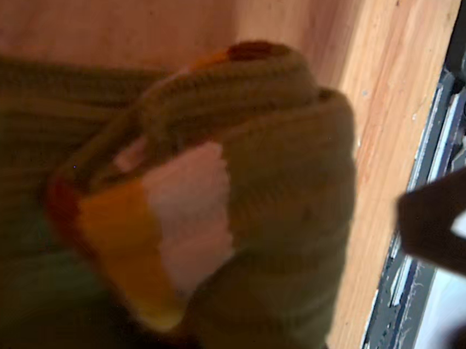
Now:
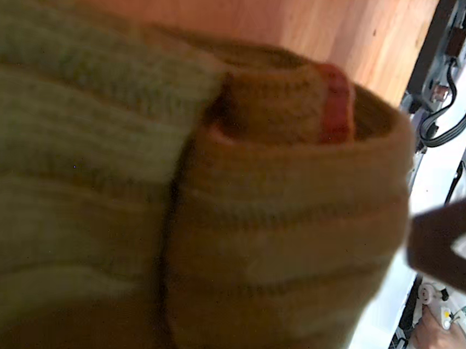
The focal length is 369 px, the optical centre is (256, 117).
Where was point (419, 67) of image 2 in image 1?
[455, 41]
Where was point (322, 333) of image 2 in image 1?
moved
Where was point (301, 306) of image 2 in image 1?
moved
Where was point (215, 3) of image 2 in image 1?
out of view
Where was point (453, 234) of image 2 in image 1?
moved
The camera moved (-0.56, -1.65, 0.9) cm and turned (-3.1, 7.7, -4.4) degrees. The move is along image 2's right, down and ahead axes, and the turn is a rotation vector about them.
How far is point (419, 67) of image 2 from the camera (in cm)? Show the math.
Same point in image 1: (455, 41)
Lens distortion: small, but non-square pixels can throw off triangulation
Estimated depth ≈ 21.0 cm
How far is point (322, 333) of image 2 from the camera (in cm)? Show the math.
Same point in image 1: it moved, so can't triangulate
Estimated depth ≈ 6.5 cm
